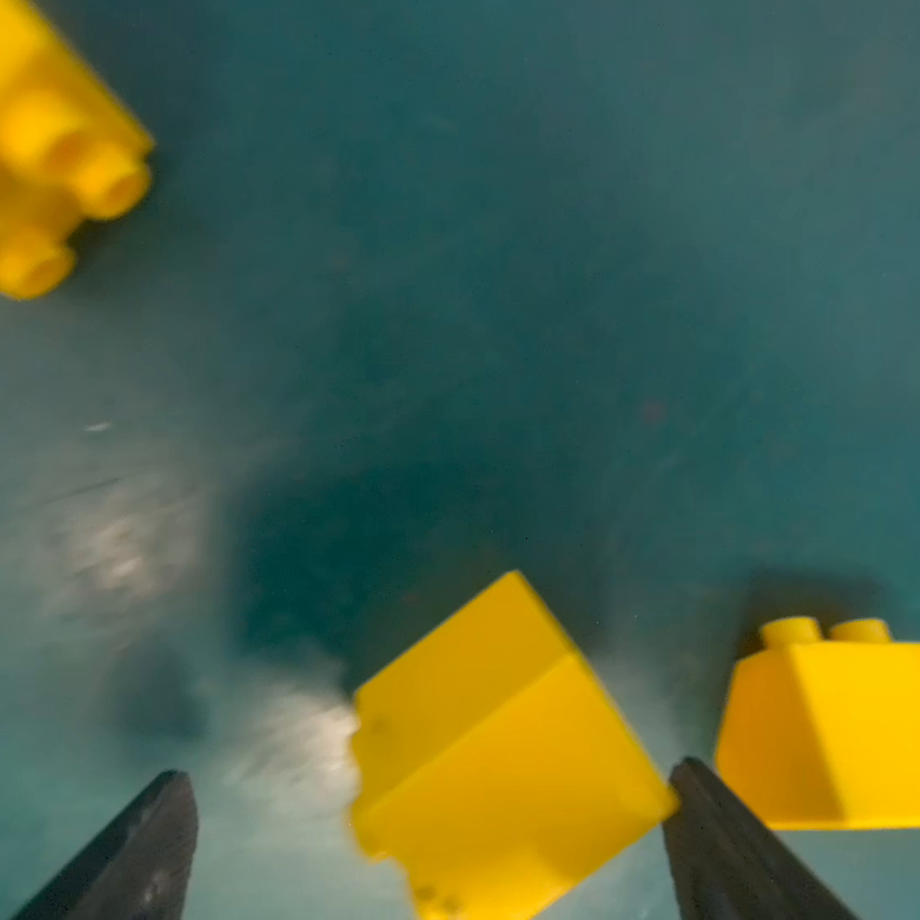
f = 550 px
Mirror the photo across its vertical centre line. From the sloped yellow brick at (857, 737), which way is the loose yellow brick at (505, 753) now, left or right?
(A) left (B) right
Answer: B
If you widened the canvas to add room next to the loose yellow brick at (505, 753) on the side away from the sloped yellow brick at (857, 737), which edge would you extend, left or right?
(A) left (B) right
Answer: A
